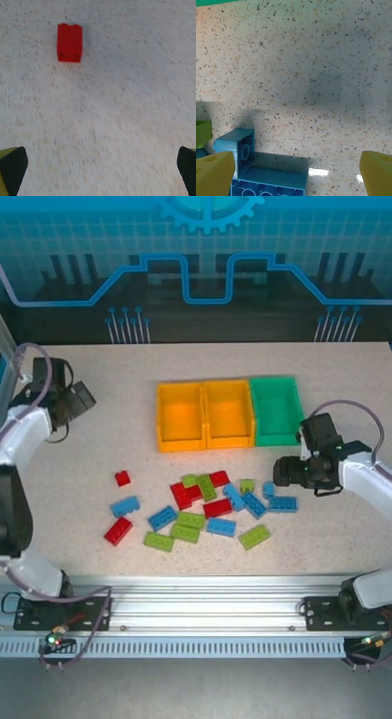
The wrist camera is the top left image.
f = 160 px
| the single red brick seen at (69, 43) aperture needed (cm) | 3.1 |
| the single red brick seen at (69, 43) length estimate (cm) | 4.7 |
